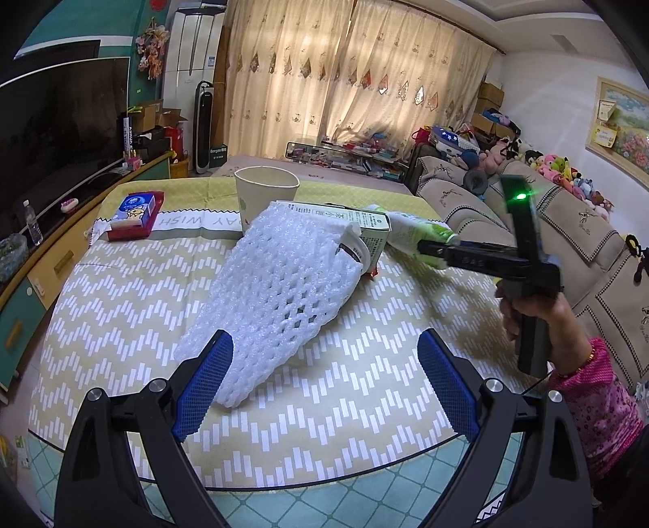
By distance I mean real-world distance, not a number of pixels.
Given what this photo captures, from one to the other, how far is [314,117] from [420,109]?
47.24 inches

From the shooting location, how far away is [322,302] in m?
0.164

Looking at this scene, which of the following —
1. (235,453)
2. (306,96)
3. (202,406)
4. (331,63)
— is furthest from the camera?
(306,96)

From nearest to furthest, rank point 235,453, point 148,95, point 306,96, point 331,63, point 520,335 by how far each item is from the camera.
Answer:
1. point 235,453
2. point 520,335
3. point 148,95
4. point 331,63
5. point 306,96

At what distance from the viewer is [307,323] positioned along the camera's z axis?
16.2cm

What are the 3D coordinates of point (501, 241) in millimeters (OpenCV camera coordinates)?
(996, -148, 1122)

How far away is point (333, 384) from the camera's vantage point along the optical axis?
0.184 m

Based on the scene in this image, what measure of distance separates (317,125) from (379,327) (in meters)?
2.803

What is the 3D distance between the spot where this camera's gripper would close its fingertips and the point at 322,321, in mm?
35

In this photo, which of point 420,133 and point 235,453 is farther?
point 420,133

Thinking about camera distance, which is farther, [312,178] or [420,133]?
[420,133]

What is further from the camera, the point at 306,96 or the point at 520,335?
the point at 306,96

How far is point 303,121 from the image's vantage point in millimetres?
2442

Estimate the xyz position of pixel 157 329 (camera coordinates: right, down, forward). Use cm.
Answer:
(-14.6, 5.5, 18.2)

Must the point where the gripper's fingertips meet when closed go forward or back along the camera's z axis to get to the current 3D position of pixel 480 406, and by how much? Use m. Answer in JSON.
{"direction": "back", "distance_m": 0.070}

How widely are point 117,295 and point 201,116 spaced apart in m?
2.244

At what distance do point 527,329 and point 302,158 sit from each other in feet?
8.243

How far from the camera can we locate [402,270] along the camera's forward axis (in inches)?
12.59

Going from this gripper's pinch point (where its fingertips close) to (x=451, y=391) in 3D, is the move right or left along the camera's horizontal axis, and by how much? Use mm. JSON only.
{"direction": "right", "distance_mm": 48}

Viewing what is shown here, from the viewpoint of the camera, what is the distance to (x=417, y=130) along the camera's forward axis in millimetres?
2356

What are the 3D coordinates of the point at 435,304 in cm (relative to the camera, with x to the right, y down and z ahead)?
(13.9, 4.5, 28.0)

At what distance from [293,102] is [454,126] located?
6.050 feet

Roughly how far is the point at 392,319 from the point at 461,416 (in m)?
0.188

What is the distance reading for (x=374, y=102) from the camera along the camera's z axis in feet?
7.359

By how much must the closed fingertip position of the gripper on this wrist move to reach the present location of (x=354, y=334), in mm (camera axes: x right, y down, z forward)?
(31, 28, 97)

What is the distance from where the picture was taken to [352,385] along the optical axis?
0.613ft

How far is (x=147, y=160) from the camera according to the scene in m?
1.394
